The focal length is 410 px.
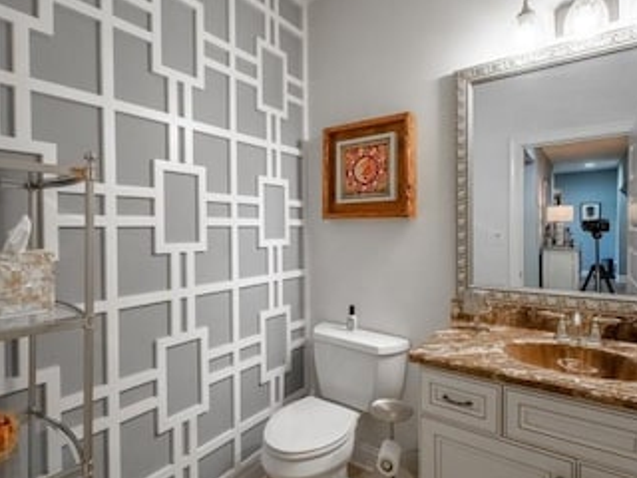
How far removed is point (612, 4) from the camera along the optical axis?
1529 mm

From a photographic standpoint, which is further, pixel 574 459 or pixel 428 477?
pixel 428 477

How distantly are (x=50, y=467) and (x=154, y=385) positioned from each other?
38cm

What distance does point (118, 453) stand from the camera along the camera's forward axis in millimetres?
1367

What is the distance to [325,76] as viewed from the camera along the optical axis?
2.23m

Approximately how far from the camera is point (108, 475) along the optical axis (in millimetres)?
1338

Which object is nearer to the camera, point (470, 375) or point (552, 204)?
point (470, 375)

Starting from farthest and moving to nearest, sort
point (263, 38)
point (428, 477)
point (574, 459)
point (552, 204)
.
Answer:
point (263, 38)
point (552, 204)
point (428, 477)
point (574, 459)

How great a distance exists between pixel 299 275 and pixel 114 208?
1.14 metres

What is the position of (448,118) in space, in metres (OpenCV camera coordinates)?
(0.57, -0.54, 1.87)

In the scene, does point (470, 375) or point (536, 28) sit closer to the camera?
point (470, 375)

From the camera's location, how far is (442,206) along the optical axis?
1.90 m

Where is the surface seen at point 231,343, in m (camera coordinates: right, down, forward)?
(-0.40, 0.47, 1.83)

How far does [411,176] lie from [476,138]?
32 centimetres

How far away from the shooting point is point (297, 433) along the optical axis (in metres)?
1.60

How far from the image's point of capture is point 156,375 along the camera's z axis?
1.49 metres

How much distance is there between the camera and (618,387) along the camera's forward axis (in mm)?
1108

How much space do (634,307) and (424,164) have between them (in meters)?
0.95

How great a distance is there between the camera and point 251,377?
6.39 feet

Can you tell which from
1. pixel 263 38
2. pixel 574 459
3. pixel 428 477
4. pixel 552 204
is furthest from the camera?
pixel 263 38

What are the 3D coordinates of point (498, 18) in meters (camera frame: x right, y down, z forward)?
(0.73, -0.91, 1.74)

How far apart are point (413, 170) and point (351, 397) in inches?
43.1

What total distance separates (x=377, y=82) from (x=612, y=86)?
0.96 m
